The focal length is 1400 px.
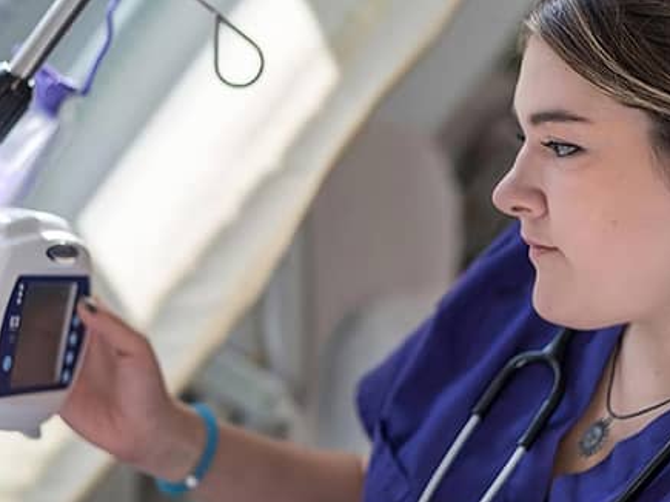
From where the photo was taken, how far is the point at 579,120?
104 cm

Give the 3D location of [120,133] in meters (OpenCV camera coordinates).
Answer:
(-0.19, -0.10, 1.22)

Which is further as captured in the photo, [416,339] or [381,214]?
[381,214]

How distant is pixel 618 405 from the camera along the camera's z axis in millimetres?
1198

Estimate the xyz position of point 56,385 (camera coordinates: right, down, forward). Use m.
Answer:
(-0.21, 0.10, 1.05)

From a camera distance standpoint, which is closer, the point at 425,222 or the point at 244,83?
the point at 244,83

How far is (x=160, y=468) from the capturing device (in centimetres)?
129

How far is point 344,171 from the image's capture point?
6.97 ft

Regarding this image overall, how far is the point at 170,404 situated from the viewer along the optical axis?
4.14 feet

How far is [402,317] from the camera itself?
2.11 m

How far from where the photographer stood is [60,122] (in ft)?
3.57

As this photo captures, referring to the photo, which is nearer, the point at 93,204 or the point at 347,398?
the point at 93,204

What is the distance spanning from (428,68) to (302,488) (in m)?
1.05

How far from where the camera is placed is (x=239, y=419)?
2.11 meters

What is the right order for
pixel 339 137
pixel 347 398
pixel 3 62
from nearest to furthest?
pixel 3 62
pixel 339 137
pixel 347 398

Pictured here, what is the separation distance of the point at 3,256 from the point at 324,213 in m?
1.18

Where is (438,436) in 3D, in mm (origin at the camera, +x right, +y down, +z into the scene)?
(94, 169, 1279)

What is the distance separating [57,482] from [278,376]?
32.7 inches

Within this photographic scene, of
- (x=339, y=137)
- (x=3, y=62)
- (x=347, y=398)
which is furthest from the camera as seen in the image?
(x=347, y=398)

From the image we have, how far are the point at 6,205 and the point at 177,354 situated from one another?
0.29 metres

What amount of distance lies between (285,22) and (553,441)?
1.41 feet

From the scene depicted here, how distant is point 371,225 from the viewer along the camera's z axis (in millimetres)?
2164

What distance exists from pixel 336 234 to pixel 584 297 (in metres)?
1.05
